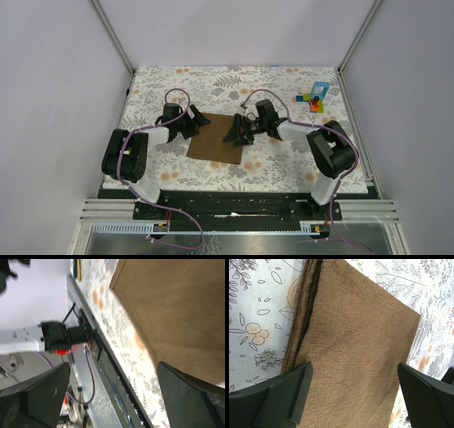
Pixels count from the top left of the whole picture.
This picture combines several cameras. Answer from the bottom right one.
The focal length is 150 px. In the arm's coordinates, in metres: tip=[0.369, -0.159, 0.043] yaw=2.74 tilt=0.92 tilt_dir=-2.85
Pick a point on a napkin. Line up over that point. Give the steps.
Napkin: at (356, 329)
Spot straight below the gripper: (332, 354)
Gap right in the picture ~ 0.038 m
Gap up in the picture ~ 0.023 m
Picture right, in the arm's axes = (cos(yaw), sin(yaw)) = (cos(2.74), sin(2.74)) = (-0.920, 0.391)
Picture up, in the arm's axes = (-sin(yaw), cos(yaw)) = (-0.391, -0.920)
Move = gap right * picture right + gap up * picture up = 0.038 * (-0.920, 0.391) + 0.023 * (-0.391, -0.920) = (-0.044, -0.006) m
Target = tip + move = (0.369, -0.159) + (-0.044, -0.006) = (0.325, -0.165) m
Distance to move = sqrt((-0.044)**2 + (-0.006)**2) = 0.044 m
Already lined up (within 0.02 m)? 0.044 >= 0.02, so no
